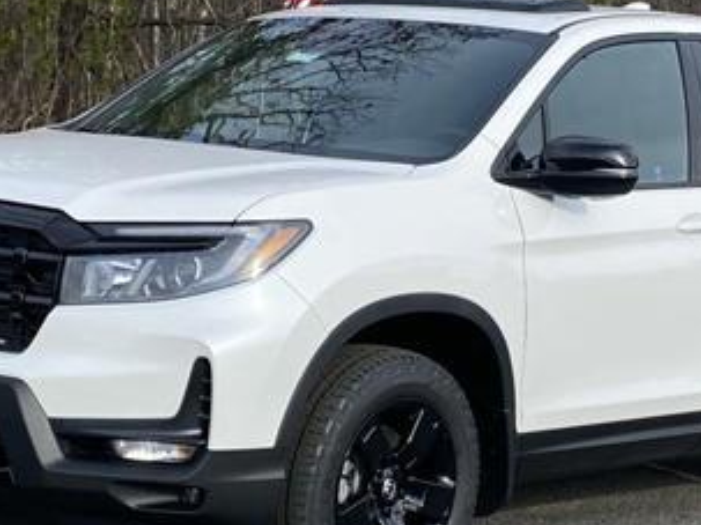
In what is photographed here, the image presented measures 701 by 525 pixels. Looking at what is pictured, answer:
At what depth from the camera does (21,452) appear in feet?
15.9

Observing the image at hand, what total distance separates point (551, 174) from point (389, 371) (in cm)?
88

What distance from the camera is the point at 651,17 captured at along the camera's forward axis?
6.55 metres

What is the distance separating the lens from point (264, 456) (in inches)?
195

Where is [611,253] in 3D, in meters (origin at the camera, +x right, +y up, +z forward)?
(0.87, 0.03, 5.94)

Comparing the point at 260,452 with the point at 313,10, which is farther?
the point at 313,10

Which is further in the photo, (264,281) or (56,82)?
(56,82)

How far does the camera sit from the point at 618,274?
19.5 ft

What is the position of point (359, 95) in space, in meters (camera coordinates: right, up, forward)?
(0.03, 0.57, 6.06)

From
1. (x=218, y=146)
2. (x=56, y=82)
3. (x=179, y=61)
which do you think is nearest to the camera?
(x=218, y=146)

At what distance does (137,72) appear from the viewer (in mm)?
17796

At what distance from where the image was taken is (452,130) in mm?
5764

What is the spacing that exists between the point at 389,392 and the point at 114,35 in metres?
12.2

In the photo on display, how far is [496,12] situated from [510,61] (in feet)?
1.38

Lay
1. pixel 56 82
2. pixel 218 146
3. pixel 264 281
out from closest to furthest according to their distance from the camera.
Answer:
pixel 264 281 → pixel 218 146 → pixel 56 82

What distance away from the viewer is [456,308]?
5.42 meters

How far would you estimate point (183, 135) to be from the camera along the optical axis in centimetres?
615

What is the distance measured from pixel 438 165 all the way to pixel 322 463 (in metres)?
1.04

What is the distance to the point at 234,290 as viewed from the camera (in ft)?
16.0

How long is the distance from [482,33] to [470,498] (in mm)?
1693

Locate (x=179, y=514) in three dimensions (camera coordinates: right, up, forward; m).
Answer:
(-0.47, -0.69, 4.93)

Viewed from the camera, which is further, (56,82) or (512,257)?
(56,82)

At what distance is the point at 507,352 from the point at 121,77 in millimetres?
12167
